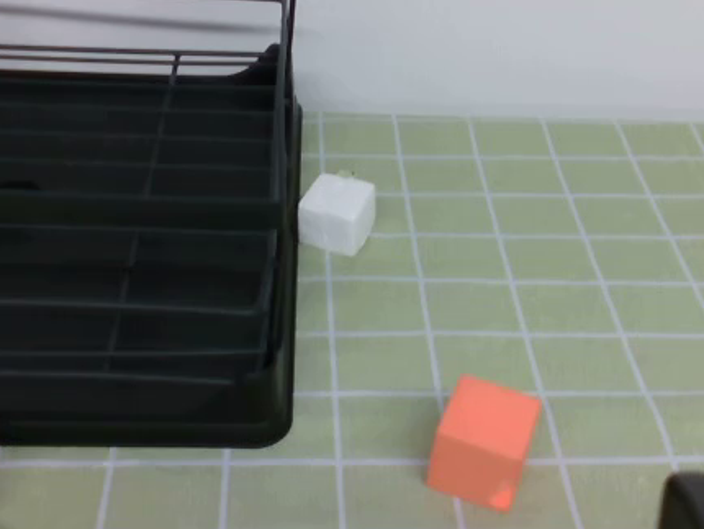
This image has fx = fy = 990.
Input: Of the orange cube at <485, 439> and the white cube at <336, 213>, which lies nearer to the camera?
Output: the orange cube
Input: How far off is pixel <146, 261> from whoever took this picture? I need it in centimetres.
Output: 48 centimetres
Input: If you measured from the camera, would pixel <509, 506> or pixel <339, 346> be closer?
Output: pixel <509, 506>
Input: Can you tell how far the rack at <63, 289> is from the camera? I need it in centimetres.
Output: 46 centimetres
Input: What is the depth value of pixel <61, 416>? I need it in centimetres.
Output: 41 centimetres
Input: Which is the far one, pixel <609, 420> or pixel <400, 15>?
Output: pixel <400, 15>
Input: Compute the depth of pixel <331, 95> in camera coordinates. I need it in centimetres.
Output: 67 centimetres
